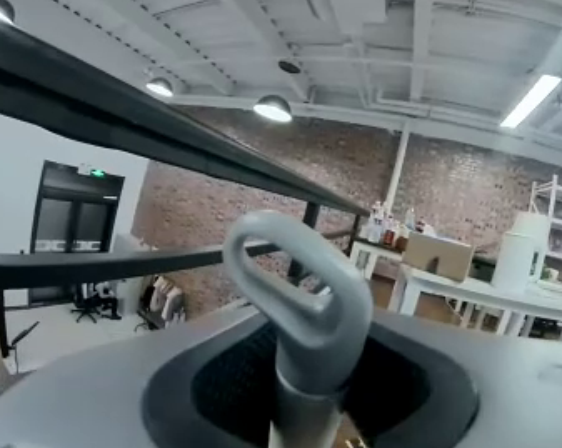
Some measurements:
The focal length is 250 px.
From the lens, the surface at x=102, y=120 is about 0.226 metres away.
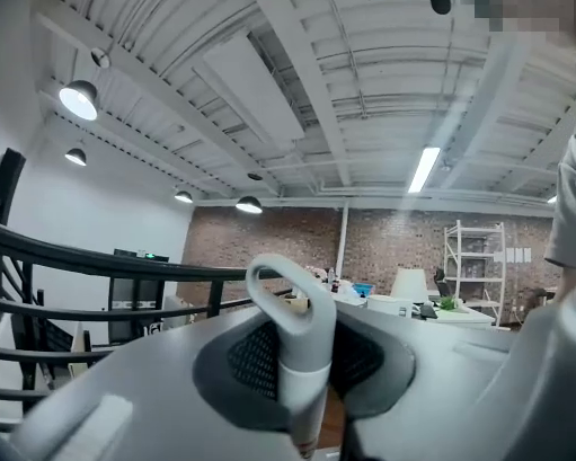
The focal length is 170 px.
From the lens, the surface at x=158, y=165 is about 4.188 metres away.
